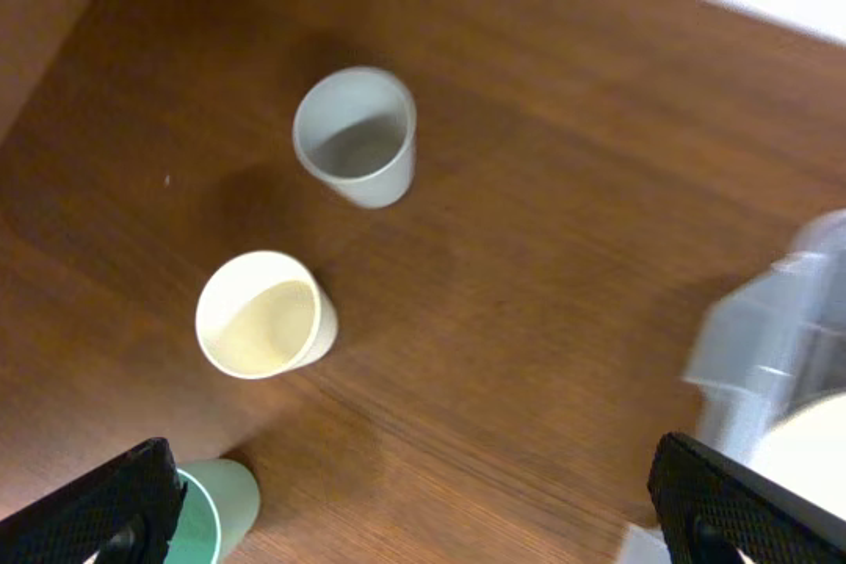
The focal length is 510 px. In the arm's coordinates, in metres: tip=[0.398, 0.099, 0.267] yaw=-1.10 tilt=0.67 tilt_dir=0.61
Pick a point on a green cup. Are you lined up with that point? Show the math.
Green cup: pixel (220, 511)
Where the gripper would land if lowered vertically: (459, 411)
Error right in the picture ≈ -0.139 m
Error up in the picture ≈ -0.058 m
Picture right, in the arm's axes = (cos(yaw), sin(yaw)) = (cos(-1.10), sin(-1.10)) = (0.454, -0.891)
Picture up, in the arm's axes = (-sin(yaw), cos(yaw)) = (0.891, 0.454)
Move = error right × picture right + error up × picture up = -0.139 × (0.454, -0.891) + (-0.058) × (0.891, 0.454) = (-0.115, 0.098) m
Target = tip + move = (0.398, 0.099) + (-0.115, 0.098) = (0.283, 0.197) m
Length of the move = √((-0.115)² + 0.098²) = 0.151 m
Lined up (within 0.02 m)? 0.151 ≥ 0.02, so no
